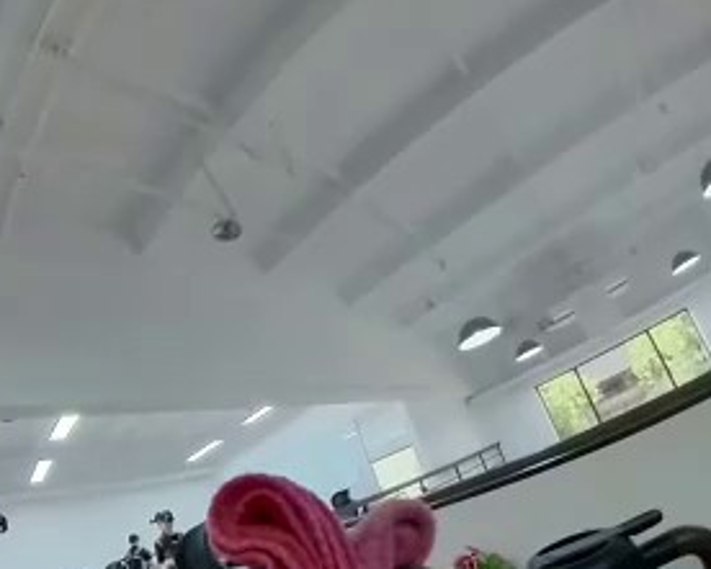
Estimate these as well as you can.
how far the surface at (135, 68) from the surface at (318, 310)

3.19 m

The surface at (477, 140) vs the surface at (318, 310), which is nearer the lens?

the surface at (477, 140)

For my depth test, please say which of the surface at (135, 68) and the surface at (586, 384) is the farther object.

the surface at (586, 384)

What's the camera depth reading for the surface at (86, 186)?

2.47 m

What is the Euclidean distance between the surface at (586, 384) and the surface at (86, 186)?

6.73 m

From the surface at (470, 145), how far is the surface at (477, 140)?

0.09 m

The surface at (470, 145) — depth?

3.82 m

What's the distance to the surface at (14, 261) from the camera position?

2.29 m

